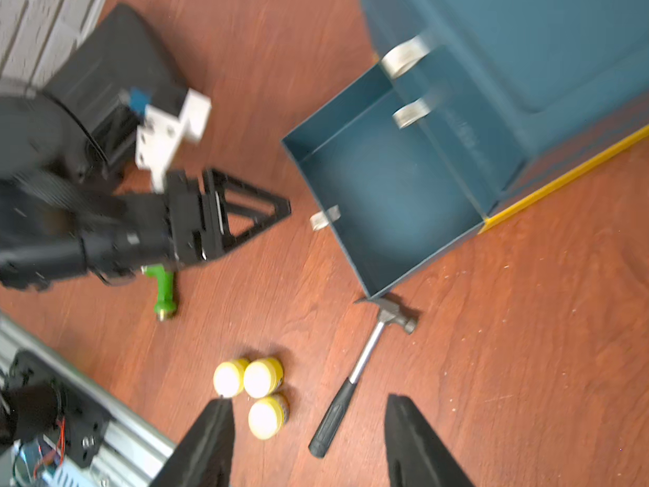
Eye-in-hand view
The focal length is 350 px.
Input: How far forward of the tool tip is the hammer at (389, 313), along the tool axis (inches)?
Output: 8.6 inches
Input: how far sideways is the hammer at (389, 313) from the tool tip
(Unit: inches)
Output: right: 3.0 inches
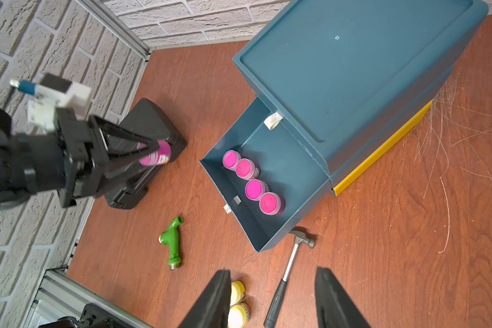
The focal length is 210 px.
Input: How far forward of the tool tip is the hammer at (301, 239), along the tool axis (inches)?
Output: 8.8 inches
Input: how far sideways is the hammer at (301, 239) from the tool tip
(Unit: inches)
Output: right: 1.9 inches
